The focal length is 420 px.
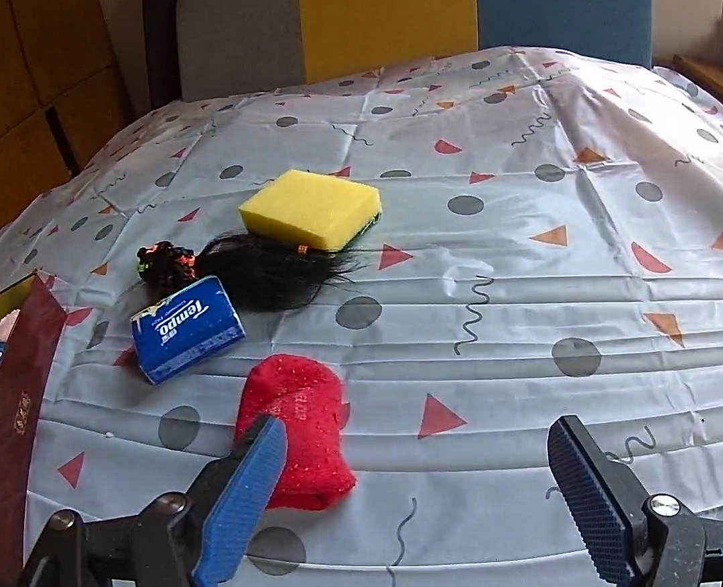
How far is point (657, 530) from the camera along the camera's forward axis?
0.179 ft

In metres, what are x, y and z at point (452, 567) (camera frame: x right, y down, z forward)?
(0.037, 0.122, 0.152)

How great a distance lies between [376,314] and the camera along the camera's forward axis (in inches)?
10.60

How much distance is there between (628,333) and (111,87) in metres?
1.664

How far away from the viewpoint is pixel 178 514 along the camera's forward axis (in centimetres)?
7.0

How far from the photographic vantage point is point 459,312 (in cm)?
25.8

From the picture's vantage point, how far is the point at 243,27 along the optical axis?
2.651 ft

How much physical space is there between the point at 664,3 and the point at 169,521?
132.7cm

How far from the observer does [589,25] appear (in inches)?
23.82

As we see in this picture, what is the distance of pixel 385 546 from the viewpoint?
16.5 cm

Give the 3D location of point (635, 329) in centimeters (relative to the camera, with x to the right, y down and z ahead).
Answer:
(17.3, 2.2, 22.1)

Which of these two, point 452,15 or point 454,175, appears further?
point 452,15

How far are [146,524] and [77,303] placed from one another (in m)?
0.365

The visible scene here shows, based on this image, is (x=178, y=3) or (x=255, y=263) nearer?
(x=255, y=263)

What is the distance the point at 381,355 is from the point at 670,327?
19.2 cm

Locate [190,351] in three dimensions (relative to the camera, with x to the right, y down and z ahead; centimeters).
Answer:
(-11.1, 3.6, 24.8)

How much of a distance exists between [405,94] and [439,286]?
442 millimetres

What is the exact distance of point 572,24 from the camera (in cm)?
61.7

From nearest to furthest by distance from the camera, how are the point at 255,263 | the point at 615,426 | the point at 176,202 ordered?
the point at 615,426
the point at 255,263
the point at 176,202

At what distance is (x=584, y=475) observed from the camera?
0.078 metres

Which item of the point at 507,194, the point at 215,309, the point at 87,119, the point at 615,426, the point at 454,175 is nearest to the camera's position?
the point at 615,426

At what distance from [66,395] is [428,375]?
27.5 cm

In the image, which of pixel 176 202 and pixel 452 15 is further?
pixel 452 15
